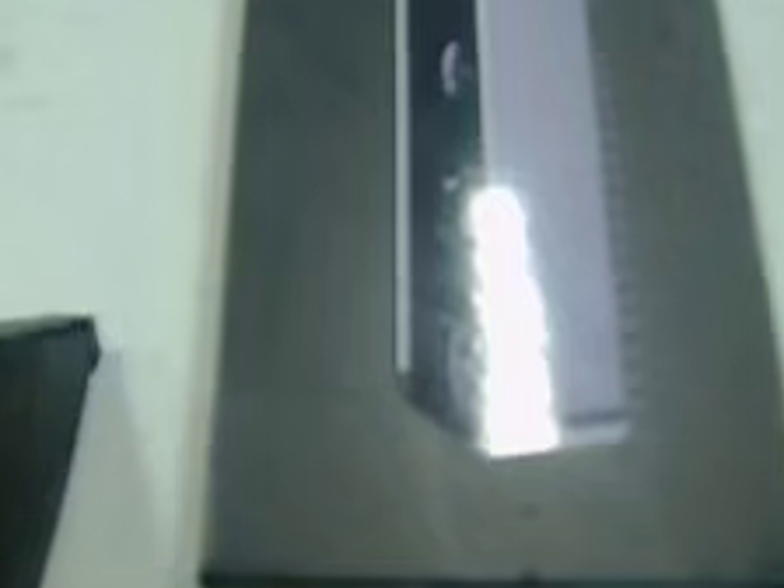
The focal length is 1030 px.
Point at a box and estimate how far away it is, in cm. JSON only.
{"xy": [502, 407], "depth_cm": 10.3}
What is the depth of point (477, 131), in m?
0.113
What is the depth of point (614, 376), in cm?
10.5
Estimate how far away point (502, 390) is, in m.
0.103
